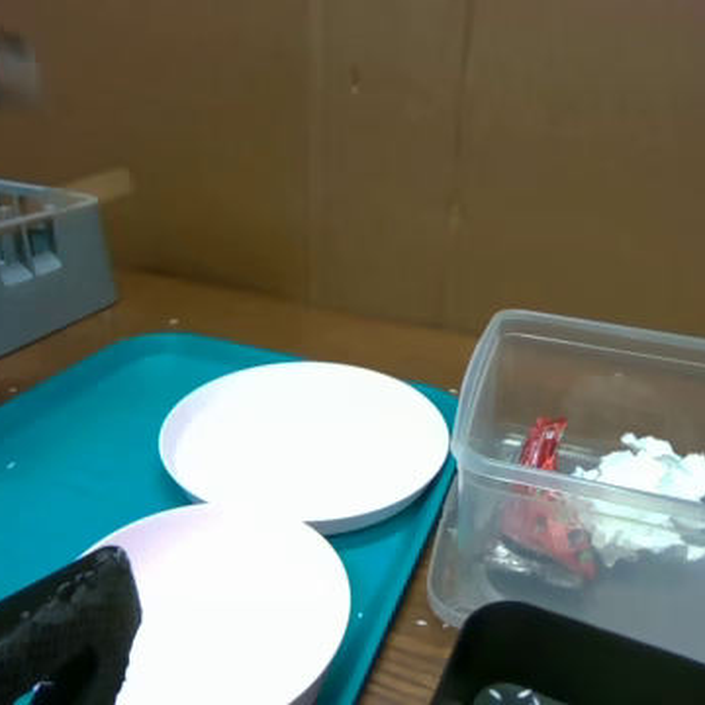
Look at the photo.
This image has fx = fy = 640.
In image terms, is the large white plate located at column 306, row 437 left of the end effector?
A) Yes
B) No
A

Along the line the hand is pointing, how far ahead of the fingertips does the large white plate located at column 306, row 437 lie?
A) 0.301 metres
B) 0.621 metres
A

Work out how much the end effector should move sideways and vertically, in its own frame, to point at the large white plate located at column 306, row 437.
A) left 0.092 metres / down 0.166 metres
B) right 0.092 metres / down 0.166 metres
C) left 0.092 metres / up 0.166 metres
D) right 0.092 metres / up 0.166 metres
A

